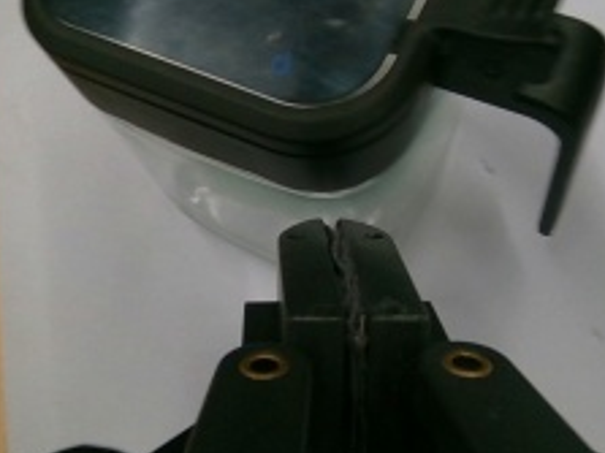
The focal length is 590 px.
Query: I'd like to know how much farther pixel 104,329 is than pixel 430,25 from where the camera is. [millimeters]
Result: 71
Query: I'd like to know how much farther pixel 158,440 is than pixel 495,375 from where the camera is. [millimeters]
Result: 89
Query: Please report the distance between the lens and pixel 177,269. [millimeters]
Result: 174
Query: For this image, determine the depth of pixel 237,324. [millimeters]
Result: 165
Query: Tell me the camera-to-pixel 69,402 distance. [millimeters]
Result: 163
